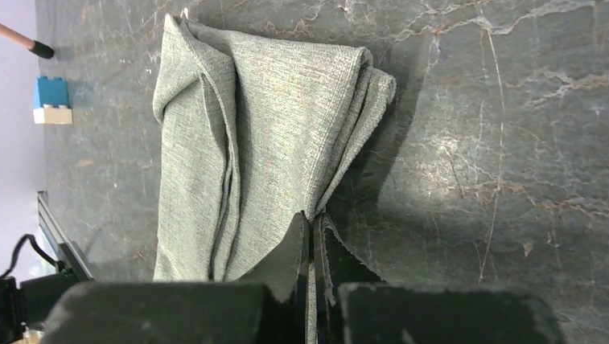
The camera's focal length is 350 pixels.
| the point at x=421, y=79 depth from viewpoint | 127 mm |
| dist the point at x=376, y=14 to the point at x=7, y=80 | 742 mm |
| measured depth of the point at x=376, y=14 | 138 mm |
